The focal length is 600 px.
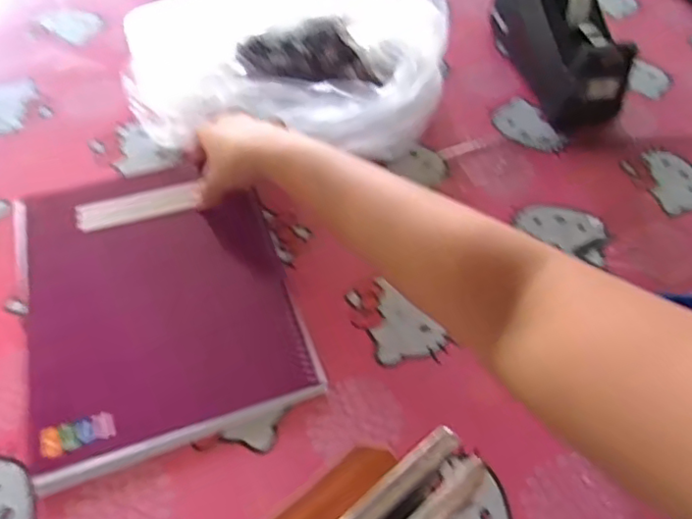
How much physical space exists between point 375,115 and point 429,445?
34.6 cm

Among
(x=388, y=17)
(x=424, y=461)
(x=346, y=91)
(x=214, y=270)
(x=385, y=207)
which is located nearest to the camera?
(x=424, y=461)

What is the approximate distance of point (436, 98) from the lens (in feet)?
1.98

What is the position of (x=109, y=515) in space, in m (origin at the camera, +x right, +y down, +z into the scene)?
(-0.152, 0.163, 0.403)

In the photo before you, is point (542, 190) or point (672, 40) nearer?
point (542, 190)

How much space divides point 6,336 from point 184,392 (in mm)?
148

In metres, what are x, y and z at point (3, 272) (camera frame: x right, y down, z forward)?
(-0.279, 0.010, 0.493)

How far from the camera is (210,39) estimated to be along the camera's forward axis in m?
0.66

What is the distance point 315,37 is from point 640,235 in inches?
16.12

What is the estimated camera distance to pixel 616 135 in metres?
0.62

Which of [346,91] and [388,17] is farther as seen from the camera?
[388,17]

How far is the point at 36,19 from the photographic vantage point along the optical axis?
0.70 meters

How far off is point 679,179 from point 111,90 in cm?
59.7

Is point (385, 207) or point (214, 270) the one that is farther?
point (214, 270)

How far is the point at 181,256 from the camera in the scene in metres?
0.51

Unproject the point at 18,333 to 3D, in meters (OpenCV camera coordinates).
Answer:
(-0.251, 0.055, 0.467)

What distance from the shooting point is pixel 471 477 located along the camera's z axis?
0.31 metres

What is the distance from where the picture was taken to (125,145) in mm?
586

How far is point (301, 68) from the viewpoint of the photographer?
0.65m

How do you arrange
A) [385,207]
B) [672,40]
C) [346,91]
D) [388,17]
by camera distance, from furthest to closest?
[672,40]
[388,17]
[346,91]
[385,207]

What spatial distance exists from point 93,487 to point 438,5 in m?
0.52

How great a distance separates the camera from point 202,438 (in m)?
0.43

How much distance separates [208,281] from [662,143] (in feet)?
1.64
